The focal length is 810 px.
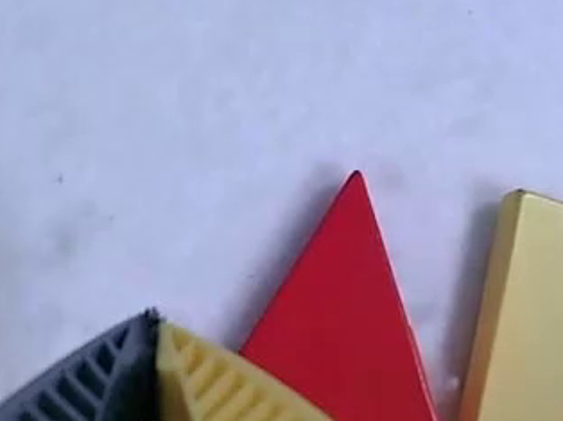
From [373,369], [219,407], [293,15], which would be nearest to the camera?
[219,407]

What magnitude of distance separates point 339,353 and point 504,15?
92 mm

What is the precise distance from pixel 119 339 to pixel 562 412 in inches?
4.04

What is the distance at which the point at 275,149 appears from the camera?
0.583ft

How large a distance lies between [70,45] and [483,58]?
0.313 ft

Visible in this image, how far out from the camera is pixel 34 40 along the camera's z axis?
169 millimetres

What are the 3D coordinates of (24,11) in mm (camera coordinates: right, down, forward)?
(-55, -43, 170)

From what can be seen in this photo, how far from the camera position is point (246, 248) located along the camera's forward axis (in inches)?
6.78

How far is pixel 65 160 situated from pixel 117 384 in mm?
72

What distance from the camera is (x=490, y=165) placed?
0.190 metres

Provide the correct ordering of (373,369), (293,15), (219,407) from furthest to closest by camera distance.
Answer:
(293,15), (373,369), (219,407)

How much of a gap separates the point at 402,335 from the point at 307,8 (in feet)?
0.251

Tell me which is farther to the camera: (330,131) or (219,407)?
(330,131)

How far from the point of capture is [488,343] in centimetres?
17.4

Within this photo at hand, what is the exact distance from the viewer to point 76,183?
0.544 feet

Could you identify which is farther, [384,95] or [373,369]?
[384,95]

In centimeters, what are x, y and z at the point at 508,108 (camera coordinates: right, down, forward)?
(5.2, -2.4, 19.4)

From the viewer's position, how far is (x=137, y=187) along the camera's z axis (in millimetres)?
169

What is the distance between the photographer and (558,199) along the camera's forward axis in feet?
0.602

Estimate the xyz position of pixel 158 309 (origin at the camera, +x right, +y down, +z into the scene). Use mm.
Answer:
(-25, 20, 166)

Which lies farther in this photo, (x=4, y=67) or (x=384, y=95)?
(x=384, y=95)

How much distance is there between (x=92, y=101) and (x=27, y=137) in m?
0.016

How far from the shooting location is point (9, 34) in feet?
0.552
